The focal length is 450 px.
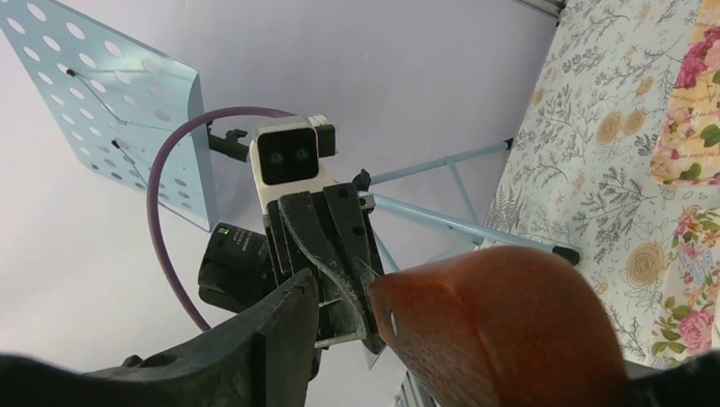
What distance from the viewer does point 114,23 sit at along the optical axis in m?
0.767

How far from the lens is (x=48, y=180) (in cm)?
79.9

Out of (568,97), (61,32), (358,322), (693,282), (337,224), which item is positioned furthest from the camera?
(568,97)

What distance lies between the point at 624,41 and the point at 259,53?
0.555 metres

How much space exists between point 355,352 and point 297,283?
79.8 centimetres

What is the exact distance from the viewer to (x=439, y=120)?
81.0 cm

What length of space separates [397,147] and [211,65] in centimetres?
34.6

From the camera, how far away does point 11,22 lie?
0.528 m

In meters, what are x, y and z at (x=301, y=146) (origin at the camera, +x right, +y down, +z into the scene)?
(-0.040, -0.040, 0.320)

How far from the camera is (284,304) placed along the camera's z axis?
108 mm

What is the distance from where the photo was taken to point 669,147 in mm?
376

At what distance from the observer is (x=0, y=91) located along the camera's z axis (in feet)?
2.545

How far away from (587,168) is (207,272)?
16.51 inches

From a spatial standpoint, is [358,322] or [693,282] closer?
[358,322]

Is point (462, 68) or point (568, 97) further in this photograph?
point (462, 68)

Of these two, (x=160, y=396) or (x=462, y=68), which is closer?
(x=160, y=396)

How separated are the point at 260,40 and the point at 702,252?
70.0cm

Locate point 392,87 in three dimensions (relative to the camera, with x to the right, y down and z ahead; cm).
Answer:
(5.8, -20.5, 80.0)

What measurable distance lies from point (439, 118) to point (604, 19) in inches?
12.11

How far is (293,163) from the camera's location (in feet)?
1.063

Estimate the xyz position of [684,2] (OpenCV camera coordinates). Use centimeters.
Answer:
(32.2, -20.0, 43.1)

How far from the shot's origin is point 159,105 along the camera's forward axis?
550 mm

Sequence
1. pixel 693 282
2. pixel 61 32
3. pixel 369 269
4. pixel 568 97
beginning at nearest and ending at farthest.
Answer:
pixel 369 269 → pixel 693 282 → pixel 61 32 → pixel 568 97
